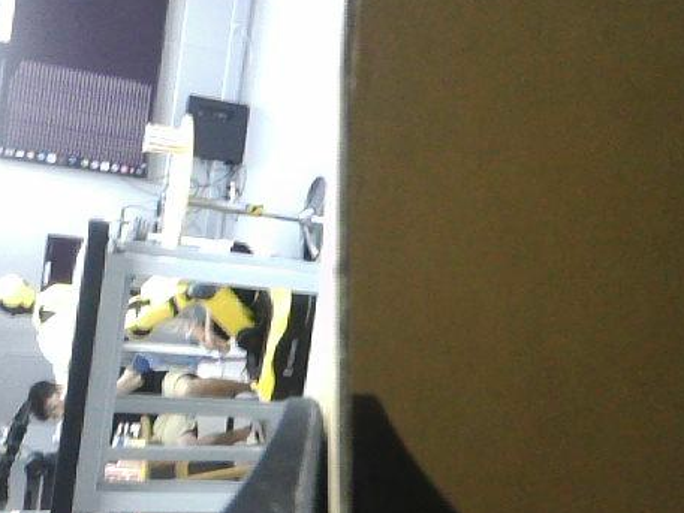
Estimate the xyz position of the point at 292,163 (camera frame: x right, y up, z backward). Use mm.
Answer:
(-318, 599, -4751)

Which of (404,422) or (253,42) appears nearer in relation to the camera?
(404,422)

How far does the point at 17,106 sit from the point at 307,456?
5.21 meters

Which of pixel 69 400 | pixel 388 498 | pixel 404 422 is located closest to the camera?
pixel 388 498

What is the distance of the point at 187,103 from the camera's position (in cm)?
515.5

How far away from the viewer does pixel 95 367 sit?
1.63m

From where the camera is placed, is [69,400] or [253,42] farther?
[253,42]

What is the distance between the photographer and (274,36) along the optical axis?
16.799 feet

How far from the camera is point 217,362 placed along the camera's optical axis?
3509mm

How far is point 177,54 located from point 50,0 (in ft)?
2.80

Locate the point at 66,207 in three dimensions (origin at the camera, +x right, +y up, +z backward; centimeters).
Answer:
(-184.8, 33.2, -494.7)

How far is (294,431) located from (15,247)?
5.22 meters

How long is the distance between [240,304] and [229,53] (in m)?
2.66

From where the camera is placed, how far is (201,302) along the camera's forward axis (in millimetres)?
3145

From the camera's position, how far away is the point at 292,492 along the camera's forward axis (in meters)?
0.09

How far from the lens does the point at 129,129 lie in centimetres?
500.1

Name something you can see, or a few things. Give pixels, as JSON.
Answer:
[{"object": "wall", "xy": [557, 234]}]

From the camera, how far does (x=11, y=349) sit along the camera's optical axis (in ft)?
16.12
